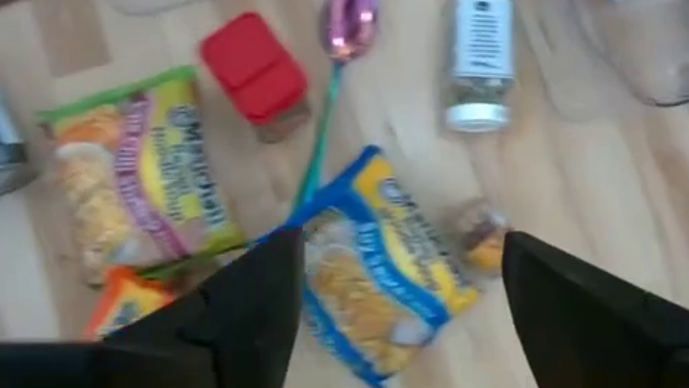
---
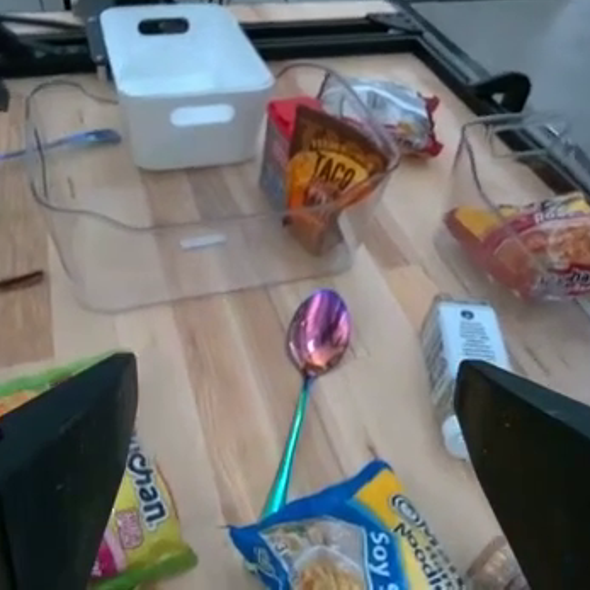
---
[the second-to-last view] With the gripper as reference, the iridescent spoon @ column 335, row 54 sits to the left.
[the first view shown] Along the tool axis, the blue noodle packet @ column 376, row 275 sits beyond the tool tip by 7.0 inches.
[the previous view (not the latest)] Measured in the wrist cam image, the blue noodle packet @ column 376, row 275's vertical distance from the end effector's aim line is 4.9 inches down.
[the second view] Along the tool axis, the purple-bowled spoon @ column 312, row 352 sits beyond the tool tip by 9.7 inches.
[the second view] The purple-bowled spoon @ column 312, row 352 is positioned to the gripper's right.
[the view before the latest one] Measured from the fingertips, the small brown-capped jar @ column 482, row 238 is 9.6 inches away.
